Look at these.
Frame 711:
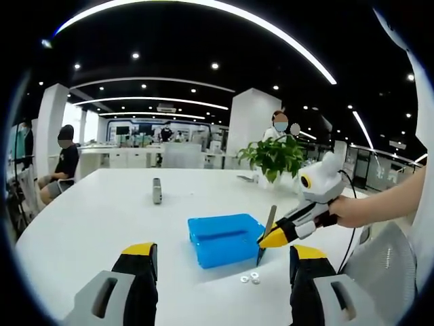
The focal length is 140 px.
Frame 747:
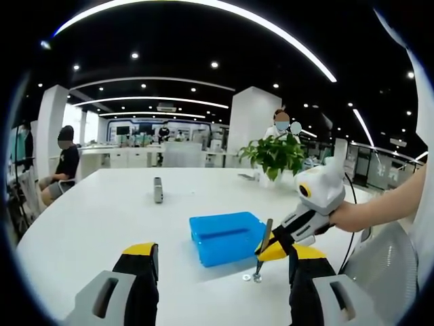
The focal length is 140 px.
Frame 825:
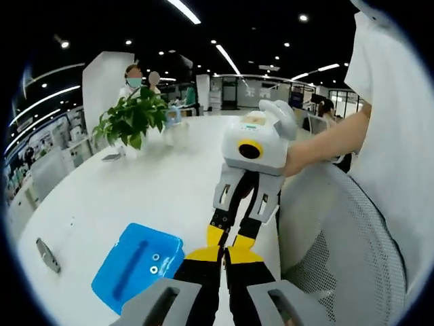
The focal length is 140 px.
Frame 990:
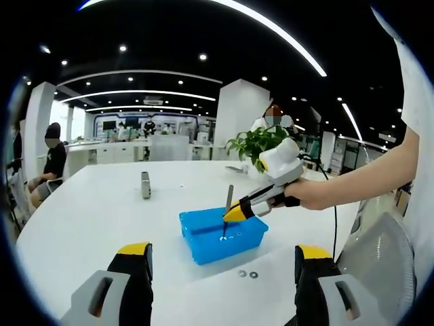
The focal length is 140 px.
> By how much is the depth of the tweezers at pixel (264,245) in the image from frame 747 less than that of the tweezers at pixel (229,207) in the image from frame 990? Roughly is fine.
3 inches
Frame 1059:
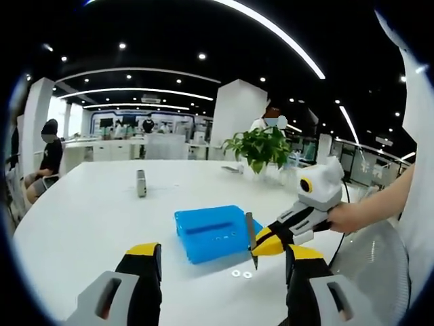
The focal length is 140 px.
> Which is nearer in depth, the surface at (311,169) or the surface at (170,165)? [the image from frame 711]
The surface at (311,169)
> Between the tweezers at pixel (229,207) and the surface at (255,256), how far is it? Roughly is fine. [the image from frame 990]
About 5 inches
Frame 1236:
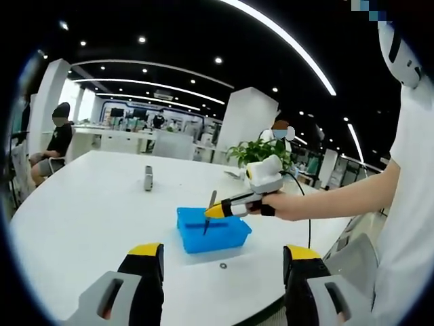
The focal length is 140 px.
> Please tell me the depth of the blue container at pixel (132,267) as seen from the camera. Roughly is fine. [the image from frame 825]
About 7 inches
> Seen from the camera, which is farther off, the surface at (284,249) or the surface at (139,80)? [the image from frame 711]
The surface at (139,80)
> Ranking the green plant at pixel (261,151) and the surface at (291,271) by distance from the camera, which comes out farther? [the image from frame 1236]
The green plant at pixel (261,151)
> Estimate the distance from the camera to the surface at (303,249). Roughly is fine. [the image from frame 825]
About 9 inches
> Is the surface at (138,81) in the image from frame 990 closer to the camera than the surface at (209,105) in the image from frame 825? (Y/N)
Y
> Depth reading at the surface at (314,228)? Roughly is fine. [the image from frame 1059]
About 7 inches
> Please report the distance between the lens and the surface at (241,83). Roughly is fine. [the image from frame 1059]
About 113 inches
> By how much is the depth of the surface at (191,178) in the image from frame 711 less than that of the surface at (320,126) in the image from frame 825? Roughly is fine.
15 inches
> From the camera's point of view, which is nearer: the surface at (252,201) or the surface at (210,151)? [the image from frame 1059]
The surface at (252,201)
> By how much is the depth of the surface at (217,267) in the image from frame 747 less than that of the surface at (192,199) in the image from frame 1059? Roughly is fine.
10 inches
